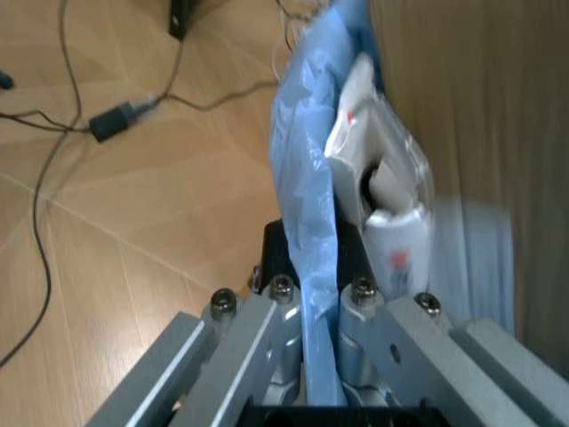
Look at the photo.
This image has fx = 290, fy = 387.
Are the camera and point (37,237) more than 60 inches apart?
no
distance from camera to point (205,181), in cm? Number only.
91.5
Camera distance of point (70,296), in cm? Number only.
66.8
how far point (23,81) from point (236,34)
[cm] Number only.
74.7
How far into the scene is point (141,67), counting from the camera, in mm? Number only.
989
